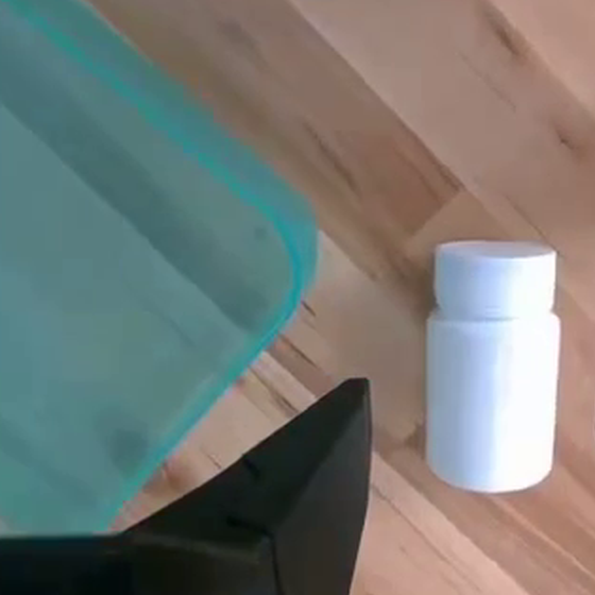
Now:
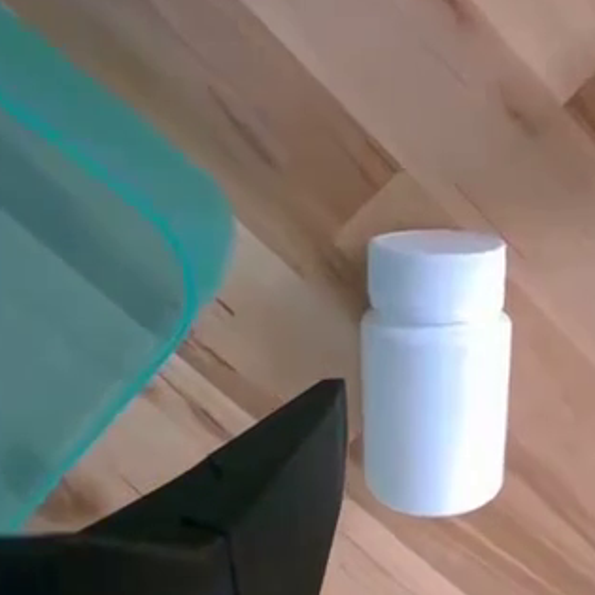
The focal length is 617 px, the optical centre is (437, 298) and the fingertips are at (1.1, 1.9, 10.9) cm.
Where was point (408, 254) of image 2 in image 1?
[470, 258]
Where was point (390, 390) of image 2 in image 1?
[450, 379]
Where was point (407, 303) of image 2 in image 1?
[468, 300]
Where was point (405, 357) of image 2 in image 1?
[464, 349]
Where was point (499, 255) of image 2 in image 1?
[549, 261]
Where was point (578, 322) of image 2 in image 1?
out of view
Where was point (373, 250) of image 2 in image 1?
[439, 255]
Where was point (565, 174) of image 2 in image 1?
out of view
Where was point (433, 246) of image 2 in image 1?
[491, 252]
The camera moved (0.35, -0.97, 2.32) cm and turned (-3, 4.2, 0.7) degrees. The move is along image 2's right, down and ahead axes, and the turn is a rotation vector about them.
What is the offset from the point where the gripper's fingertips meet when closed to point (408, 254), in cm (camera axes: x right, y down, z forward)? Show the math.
Match in image 1: (470, 258)
Lens distortion: small
With the camera's turn undone = (470, 258) rotated by (3, -4.2, -0.7) degrees = (424, 225)
Parallax in y = 225 - 254 = -29 px
Pixels from centre = 225 - 298 = -73 px
Depth = (focal length * move down - pixels from centre * move ahead) / parallax = (617 * (-0.97) - (-73) * 2.32) / (-29) = (-598.49 - (-169.36)) / (-29) = -429.13 / (-29) = 14.8 cm
Right of the camera = (x - centre x) * depth / focal length = (408 - 437) * 14.8 / 617 = -0.7 cm
Down from the camera = (y - centre y) * depth / focal length = (254 - 298) * 14.8 / 617 = -1.1 cm
Offset = (right, down, depth) - fingertips = (-0.7, -1.1, 14.8) - (1.1, 1.9, 10.9) = (-1.8, -3.0, 3.9) cm
Is that point where the fingertips would close? no
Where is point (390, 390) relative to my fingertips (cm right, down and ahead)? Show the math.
Match in image 1: (450, 379)
Lens distortion: small
With the camera's turn undone = (450, 379) rotated by (3, -4.2, -0.7) degrees = (406, 347)
Parallax in y = 347 - 390 = -43 px
Pixels from centre = 347 - 298 = 49 px
Depth = (focal length * move down - pixels from centre * move ahead) / parallax = (617 * (-0.97) - 49 * 2.32) / (-43) = (-598.49 - 113.68) / (-43) = -712.17 / (-43) = 16.6 cm
Right of the camera = (x - centre x) * depth / focal length = (390 - 437) * 16.6 / 617 = -1.3 cm
Down from the camera = (y - centre y) * depth / focal length = (390 - 298) * 16.6 / 617 = 2.5 cm
Offset = (right, down, depth) - fingertips = (-1.3, 2.5, 16.6) - (1.1, 1.9, 10.9) = (-2.4, 0.6, 5.7) cm
Is that point where the fingertips would close? no
